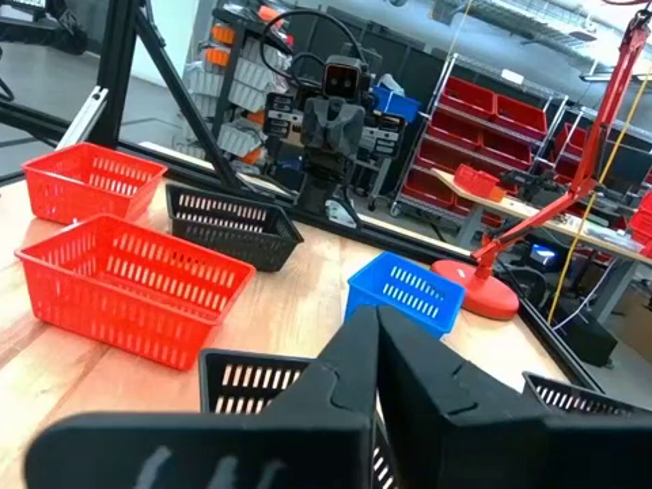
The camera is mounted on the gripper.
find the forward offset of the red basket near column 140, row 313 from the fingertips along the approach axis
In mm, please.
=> 174
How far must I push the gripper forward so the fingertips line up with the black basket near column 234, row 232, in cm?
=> 36.4
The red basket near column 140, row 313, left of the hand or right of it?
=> left
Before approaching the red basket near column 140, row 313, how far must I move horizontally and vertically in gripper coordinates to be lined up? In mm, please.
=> left 144; down 94
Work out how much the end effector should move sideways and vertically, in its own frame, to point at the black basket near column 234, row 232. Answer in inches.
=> left 4.6; down 3.9
